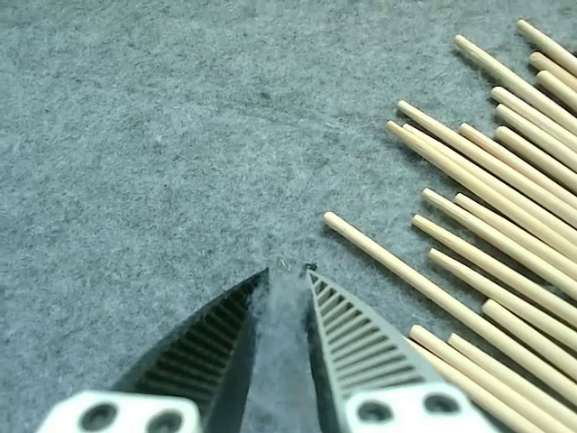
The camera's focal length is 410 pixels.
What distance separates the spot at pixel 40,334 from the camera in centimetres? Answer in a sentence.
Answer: The camera's distance to the spot at pixel 40,334 comes out to 18.5 cm.
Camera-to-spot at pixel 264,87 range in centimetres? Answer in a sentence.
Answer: Looking through the camera, the spot at pixel 264,87 is about 21.9 cm away.
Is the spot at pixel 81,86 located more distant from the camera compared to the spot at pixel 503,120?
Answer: Yes
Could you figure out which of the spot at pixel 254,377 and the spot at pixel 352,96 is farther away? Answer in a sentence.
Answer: Of the spot at pixel 254,377 and the spot at pixel 352,96, the more remote from the camera is the spot at pixel 352,96.
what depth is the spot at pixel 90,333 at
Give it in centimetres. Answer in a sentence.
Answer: In this image, the depth of the spot at pixel 90,333 is roughly 18.1 cm.
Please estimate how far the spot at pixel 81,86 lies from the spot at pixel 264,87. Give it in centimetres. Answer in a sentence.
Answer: The spot at pixel 264,87 lies at a distance from the spot at pixel 81,86 of about 11.6 cm.
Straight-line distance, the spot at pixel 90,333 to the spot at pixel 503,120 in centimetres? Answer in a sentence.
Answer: The distance of the spot at pixel 90,333 from the spot at pixel 503,120 is about 20.7 cm.
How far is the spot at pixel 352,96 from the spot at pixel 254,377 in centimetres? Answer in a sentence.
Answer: Measured in 3D, the distance from the spot at pixel 352,96 to the spot at pixel 254,377 is 14.0 cm.
